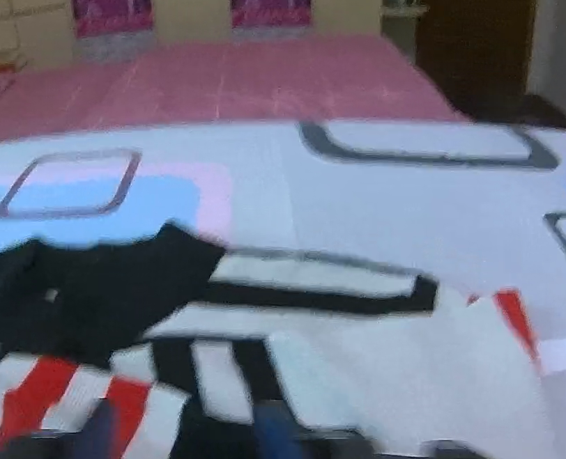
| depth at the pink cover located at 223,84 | 1.4 metres |
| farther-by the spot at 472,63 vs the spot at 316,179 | 2.6 metres |
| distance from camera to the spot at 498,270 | 0.3 metres |
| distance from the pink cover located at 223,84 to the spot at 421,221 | 1.1 metres |
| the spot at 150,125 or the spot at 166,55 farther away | the spot at 166,55 |
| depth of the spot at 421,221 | 0.4 metres |
